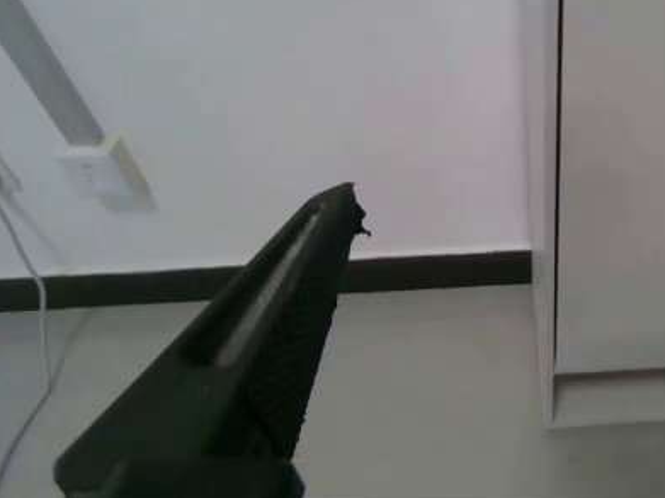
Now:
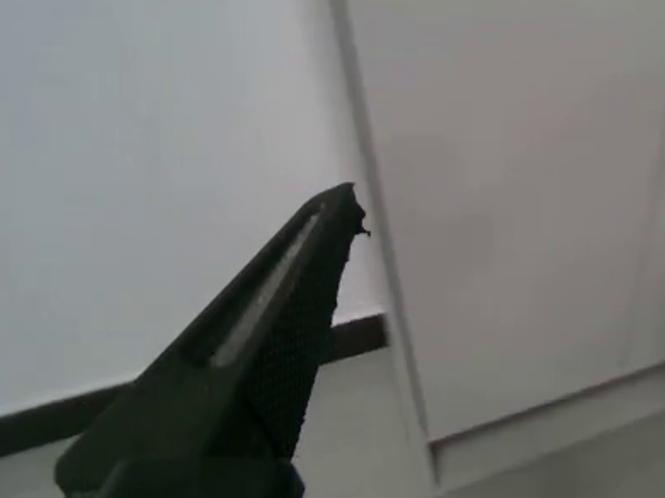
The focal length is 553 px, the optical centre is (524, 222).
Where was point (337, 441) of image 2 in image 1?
[471, 355]
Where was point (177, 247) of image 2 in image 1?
[373, 148]
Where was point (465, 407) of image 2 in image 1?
[598, 348]
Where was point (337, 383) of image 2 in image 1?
[478, 308]
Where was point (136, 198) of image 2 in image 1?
[350, 96]
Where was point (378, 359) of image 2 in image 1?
[520, 293]
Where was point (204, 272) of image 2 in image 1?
[390, 176]
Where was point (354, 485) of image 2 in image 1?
[479, 398]
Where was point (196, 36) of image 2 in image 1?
out of view
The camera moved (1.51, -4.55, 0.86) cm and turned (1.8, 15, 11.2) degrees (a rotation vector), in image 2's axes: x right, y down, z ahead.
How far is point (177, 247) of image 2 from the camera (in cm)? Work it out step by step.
In image 1: (373, 148)
Lens distortion: small
With the camera's turn undone = (373, 148) rotated by (-1.8, -15, -11.2) degrees = (191, 207)
Shift in y = 207 − 247 = -40 px
Pixels from centre = 207 − 222 = -15 px
Depth = (focal length × move down − pixels from centre × move ahead) ÷ shift = (553 × (-4.55) − (-15) × 0.86) ÷ (-40) = (-2516.15 − (-12.9)) ÷ (-40) = -2503.25 ÷ (-40) = 62.6 cm
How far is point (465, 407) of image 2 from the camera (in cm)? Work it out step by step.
In image 1: (598, 348)
Lens distortion: small
With the camera's turn undone = (598, 348) rotated by (-1.8, -15, -11.2) degrees = (478, 363)
Shift in y = 363 − 407 = -44 px
Pixels from centre = 363 − 222 = 141 px
Depth = (focal length × move down − pixels from centre × move ahead) ÷ shift = (553 × (-4.55) − 141 × 0.86) ÷ (-44) = (-2516.15 − 121.26) ÷ (-44) = -2637.41 ÷ (-44) = 59.9 cm
